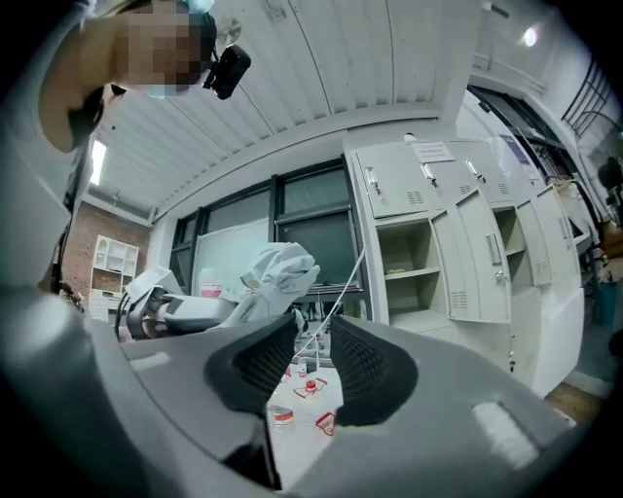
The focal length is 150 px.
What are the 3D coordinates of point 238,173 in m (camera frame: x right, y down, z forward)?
(-1.030, -0.986, 1.812)

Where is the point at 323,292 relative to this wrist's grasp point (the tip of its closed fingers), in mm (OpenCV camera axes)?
(111, 369, 1133)

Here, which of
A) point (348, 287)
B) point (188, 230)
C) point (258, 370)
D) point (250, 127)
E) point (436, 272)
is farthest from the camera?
point (188, 230)

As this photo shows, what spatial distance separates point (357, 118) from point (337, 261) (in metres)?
1.537

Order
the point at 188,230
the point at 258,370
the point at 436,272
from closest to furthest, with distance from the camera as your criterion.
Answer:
the point at 258,370 → the point at 436,272 → the point at 188,230

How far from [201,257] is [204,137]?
181.1 cm

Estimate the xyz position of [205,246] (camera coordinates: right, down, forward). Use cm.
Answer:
(-174.5, 4.2, 211.5)

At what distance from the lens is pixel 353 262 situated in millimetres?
1334

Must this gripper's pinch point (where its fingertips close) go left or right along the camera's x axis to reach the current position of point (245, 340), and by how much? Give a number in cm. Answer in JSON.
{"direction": "left", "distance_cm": 2.8}

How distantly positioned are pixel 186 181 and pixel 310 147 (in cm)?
232.2

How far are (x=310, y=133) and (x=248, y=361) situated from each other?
188.0cm

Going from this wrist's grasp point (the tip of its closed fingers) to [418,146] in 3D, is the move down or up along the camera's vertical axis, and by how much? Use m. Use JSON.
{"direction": "up", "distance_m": 0.578}

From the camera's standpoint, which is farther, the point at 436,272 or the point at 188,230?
the point at 188,230

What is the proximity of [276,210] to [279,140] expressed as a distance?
866mm

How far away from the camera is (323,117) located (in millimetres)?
1374

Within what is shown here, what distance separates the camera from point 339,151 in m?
1.529

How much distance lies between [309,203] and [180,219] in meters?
3.129

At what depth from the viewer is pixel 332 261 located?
141.9 cm

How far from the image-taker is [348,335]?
87 mm

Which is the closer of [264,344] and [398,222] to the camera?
[264,344]

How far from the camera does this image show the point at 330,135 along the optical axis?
139.0 cm

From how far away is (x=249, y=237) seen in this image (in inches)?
70.81

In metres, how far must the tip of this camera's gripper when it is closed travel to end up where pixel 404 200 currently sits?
0.649

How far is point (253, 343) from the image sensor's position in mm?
65

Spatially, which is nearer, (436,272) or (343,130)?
(436,272)

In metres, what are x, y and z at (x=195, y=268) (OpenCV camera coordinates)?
(-1.952, 0.419, 2.064)

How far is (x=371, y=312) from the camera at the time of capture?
3.423 feet
